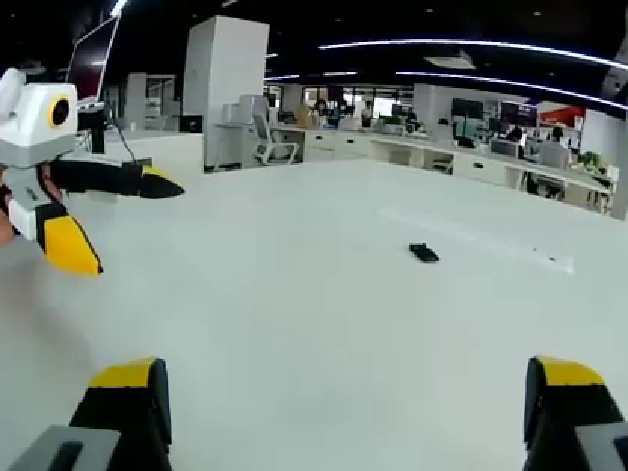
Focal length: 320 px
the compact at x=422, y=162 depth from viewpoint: not found
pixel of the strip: x=476, y=240
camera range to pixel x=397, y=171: 90 cm
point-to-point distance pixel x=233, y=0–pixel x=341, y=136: 290 cm
